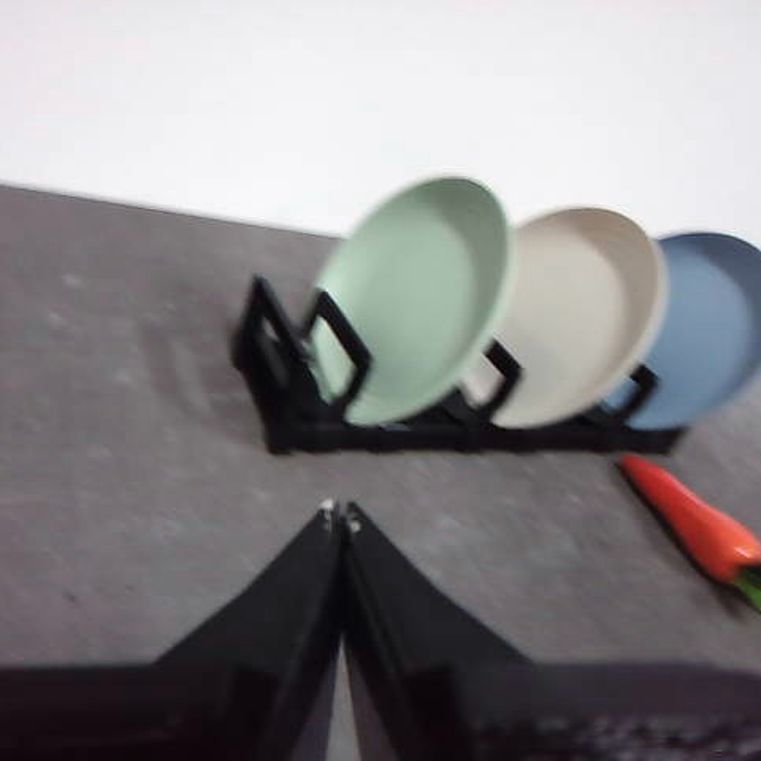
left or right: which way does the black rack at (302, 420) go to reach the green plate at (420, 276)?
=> Right.
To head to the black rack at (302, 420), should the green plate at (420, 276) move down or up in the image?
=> Down.
